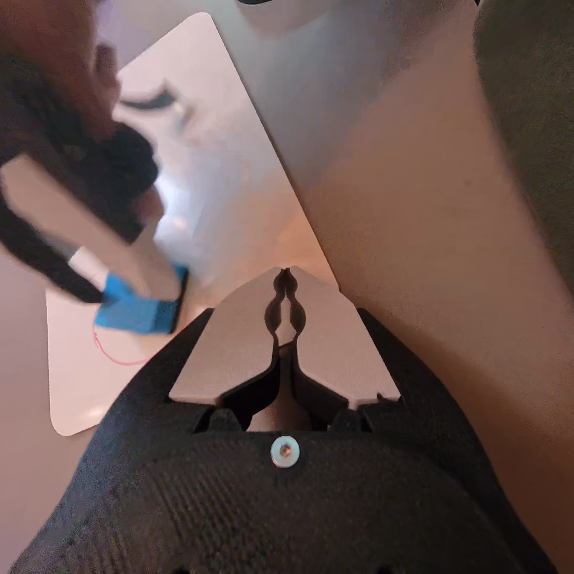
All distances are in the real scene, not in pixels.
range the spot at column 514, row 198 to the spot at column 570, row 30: 0.074 metres
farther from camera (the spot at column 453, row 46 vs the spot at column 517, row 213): the spot at column 453, row 46
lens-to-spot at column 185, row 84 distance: 0.218 metres
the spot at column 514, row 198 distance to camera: 0.123 metres
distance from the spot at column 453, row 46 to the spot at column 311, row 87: 0.090 metres
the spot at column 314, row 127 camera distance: 0.168 metres
